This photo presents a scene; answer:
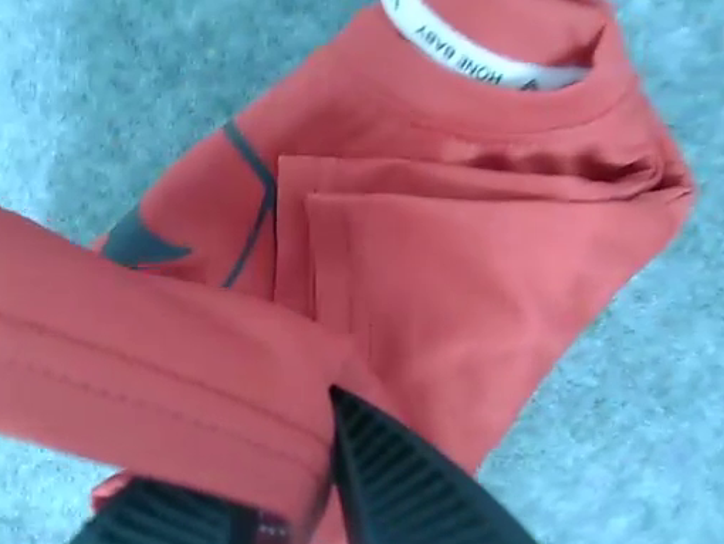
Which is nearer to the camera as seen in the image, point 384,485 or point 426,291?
point 384,485

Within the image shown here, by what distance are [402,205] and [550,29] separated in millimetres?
60

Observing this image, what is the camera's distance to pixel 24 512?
8.64 inches

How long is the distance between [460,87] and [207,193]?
0.253 feet

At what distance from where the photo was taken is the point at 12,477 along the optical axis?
21.8cm

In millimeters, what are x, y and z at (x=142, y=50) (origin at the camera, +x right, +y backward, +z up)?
(-68, -201, 69)

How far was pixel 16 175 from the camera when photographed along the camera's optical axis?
206mm

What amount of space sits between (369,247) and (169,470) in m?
0.099

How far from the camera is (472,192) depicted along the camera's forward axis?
0.584ft

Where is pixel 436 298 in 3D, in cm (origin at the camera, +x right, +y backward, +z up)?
(2.1, -18.0, -0.8)

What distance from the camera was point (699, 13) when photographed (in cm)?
19.8

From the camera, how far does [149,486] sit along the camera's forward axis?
9.5 centimetres

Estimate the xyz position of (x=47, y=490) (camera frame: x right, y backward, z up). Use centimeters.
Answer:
(-10.9, -21.8, -7.6)

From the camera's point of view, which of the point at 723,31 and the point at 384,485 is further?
the point at 723,31

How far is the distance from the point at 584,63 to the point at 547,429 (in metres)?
0.115

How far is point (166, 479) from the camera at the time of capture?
9.4 cm

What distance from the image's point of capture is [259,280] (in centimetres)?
18.5

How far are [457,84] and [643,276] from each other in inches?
3.41

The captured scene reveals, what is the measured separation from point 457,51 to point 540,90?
0.082ft

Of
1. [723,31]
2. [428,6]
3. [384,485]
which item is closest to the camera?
[384,485]

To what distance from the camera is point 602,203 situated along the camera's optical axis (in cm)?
18.5

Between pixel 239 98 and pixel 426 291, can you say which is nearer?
pixel 426 291

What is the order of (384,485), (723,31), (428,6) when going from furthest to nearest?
(723,31) → (428,6) → (384,485)
